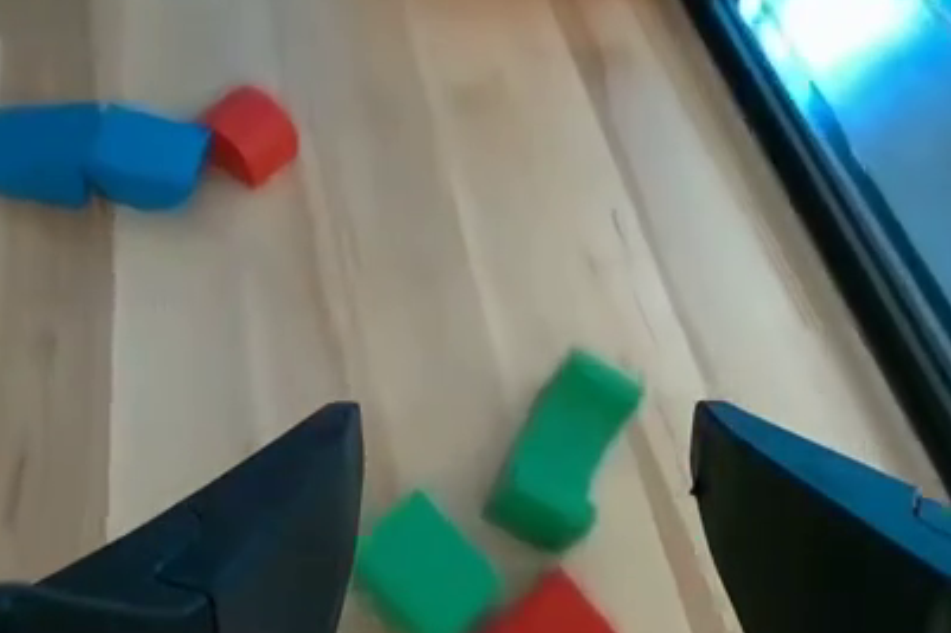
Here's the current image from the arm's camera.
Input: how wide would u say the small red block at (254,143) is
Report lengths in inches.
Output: 1.3 inches
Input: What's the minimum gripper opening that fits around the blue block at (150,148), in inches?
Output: 1.4 inches
